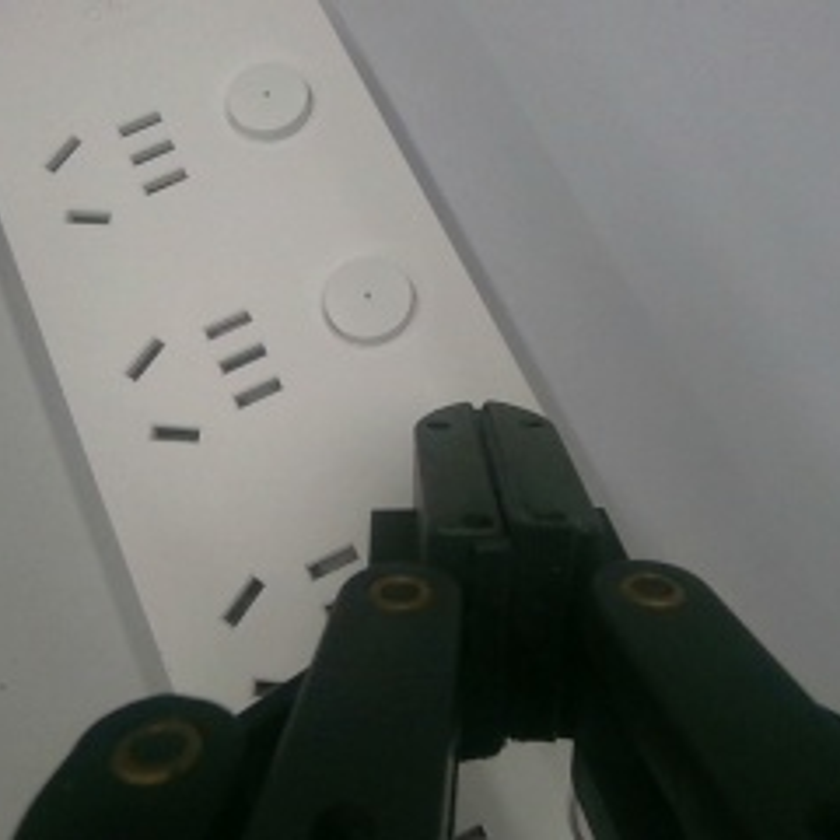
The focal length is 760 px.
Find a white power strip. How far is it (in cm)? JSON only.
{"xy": [264, 320], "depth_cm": 12.3}
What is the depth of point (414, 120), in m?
0.168
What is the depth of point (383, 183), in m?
0.129
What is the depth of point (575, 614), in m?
0.072
